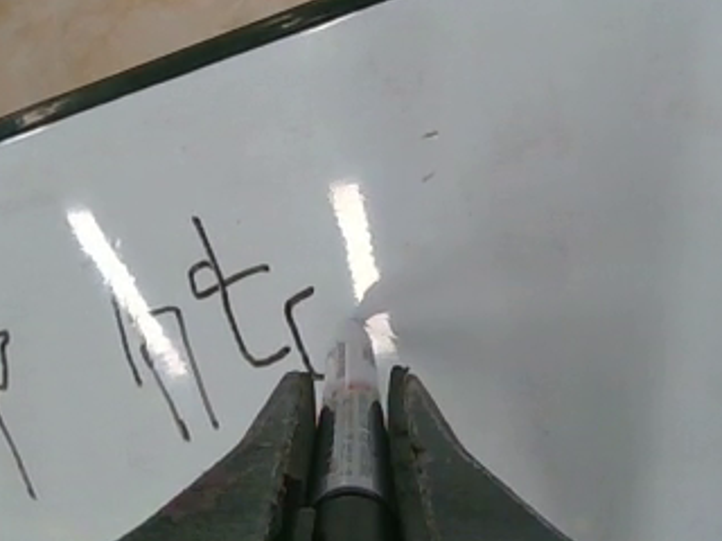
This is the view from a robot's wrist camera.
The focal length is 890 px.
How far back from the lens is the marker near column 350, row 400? Approximately 143 millimeters.
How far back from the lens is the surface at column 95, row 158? Approximately 232 millimeters.
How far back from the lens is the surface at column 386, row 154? Approximately 212 millimeters.
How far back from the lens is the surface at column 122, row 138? Approximately 229 millimeters.
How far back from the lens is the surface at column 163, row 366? Approximately 243 millimeters.
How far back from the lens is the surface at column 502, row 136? Approximately 203 millimeters.
